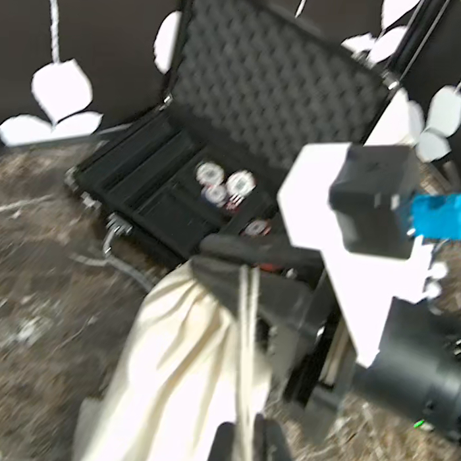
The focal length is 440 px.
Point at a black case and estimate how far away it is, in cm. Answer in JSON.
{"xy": [268, 91], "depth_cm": 61.3}
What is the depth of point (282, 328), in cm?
21.3
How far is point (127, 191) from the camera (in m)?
0.59
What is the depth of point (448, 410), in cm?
19.9
